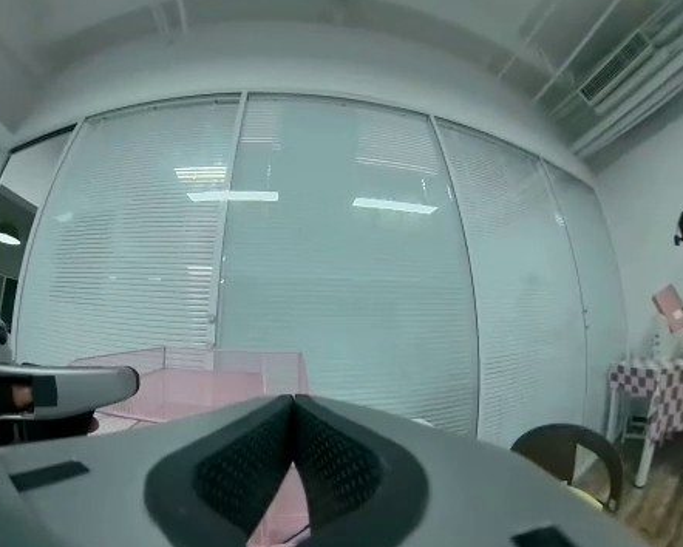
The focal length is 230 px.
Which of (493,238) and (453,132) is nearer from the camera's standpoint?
(493,238)

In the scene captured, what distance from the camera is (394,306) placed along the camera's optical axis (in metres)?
0.903

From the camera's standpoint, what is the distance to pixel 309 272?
861 millimetres

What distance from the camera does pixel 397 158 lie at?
3.704 ft

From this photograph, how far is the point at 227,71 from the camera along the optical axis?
3.537ft

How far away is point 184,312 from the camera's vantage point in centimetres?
71.2

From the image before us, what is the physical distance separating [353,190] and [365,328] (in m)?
0.584

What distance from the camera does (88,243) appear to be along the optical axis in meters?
0.665

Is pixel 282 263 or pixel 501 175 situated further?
pixel 501 175

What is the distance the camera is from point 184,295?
72.8 centimetres

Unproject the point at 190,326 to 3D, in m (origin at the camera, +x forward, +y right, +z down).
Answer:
(0.704, -0.528, 0.189)

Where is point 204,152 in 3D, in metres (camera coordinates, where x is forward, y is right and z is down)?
(0.911, -0.617, -0.584)

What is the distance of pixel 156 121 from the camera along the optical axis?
908 mm

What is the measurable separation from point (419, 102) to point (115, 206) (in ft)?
5.841

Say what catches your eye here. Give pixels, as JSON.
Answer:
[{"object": "organizer", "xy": [189, 374]}]

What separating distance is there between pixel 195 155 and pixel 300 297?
0.836 metres

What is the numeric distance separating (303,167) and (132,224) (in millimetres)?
799

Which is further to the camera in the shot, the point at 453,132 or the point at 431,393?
the point at 453,132
